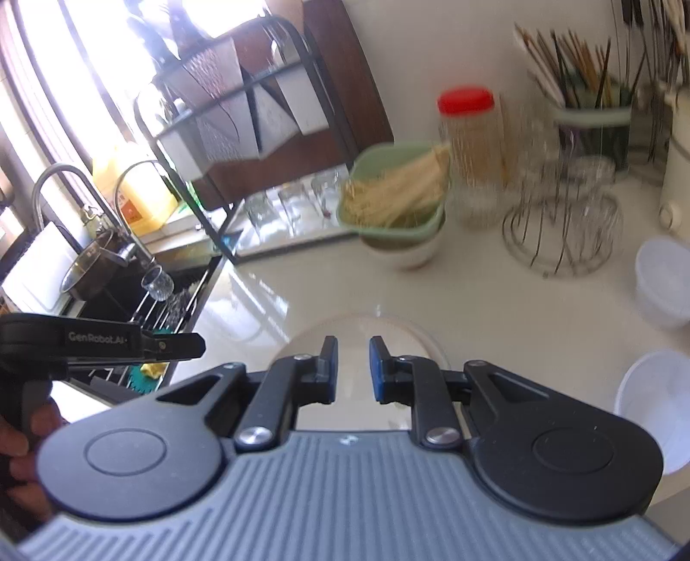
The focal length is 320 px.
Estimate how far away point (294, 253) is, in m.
0.557
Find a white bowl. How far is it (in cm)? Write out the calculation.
Location: (403, 256)
Endpoints: (374, 256), (442, 237)
Apparent size = sqrt((442 - 374)^2 + (256 - 237)^2) = 71 px
True size ≈ 9.0 cm
Depth = focal length * true size / apparent size = 320 * 9.0 / 71 = 40.6 cm
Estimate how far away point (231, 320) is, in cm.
49.0
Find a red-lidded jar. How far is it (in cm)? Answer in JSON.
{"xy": [468, 110], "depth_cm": 40.8}
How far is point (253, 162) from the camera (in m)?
0.532
